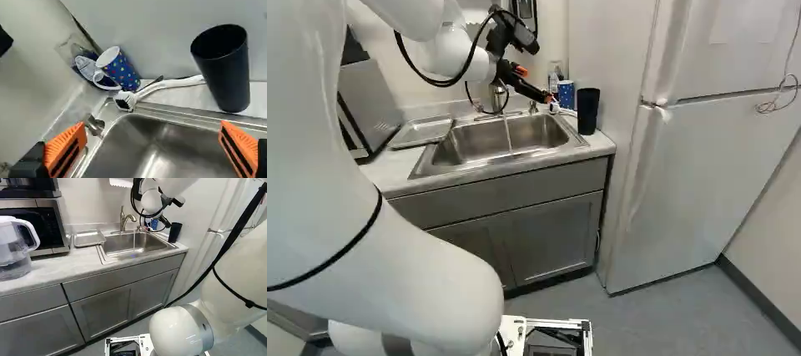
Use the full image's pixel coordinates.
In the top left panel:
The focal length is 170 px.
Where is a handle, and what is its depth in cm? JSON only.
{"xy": [99, 82], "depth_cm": 54.4}
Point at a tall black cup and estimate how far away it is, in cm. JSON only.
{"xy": [223, 70], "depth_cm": 27.0}
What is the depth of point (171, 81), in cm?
48.9
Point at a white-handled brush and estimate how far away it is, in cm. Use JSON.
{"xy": [165, 85], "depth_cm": 50.3}
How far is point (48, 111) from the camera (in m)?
0.53
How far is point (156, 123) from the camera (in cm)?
47.7
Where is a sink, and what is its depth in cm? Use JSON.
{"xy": [157, 172], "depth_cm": 57.1}
